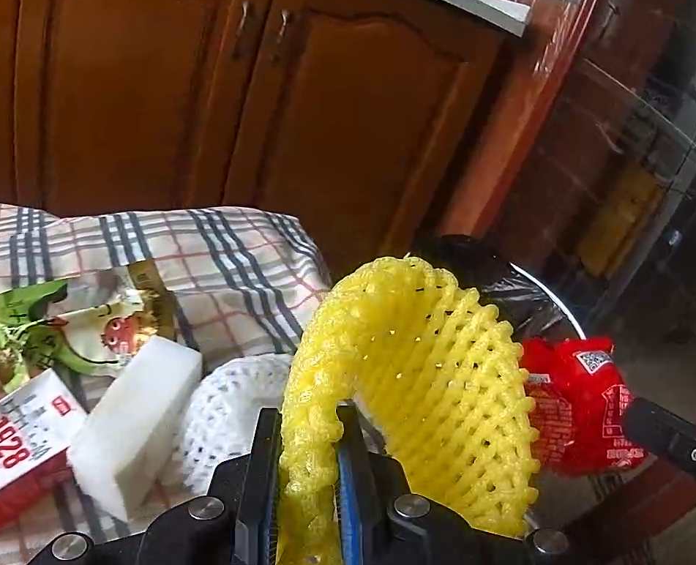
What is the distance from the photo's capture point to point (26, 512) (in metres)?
0.148

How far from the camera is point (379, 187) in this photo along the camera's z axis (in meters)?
0.840

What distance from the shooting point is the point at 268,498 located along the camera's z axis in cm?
7.9

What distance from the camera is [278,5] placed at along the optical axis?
0.622 metres

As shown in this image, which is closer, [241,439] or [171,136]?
[241,439]

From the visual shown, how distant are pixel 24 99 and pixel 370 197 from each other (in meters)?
0.662

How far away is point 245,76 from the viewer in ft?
2.271

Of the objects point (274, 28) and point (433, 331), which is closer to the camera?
point (433, 331)

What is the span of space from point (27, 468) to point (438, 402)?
164mm

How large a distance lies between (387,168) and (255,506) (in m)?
0.791

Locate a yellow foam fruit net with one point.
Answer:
(418, 389)

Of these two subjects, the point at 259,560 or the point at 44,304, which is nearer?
the point at 259,560

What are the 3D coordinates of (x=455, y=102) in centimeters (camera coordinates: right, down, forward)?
(19.5, -31.9, 75.9)

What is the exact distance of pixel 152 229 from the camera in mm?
321

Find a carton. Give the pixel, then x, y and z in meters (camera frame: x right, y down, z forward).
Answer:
(8, 457), at (-0.141, 0.073, 0.143)

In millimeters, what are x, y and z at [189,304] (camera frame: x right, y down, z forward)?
(-98, 13, 272)

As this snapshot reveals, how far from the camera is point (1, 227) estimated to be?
0.348 meters

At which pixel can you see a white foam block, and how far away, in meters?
(135, 428), 0.154 meters

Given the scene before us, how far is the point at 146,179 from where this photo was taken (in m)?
0.771

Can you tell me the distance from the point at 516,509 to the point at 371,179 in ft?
2.486
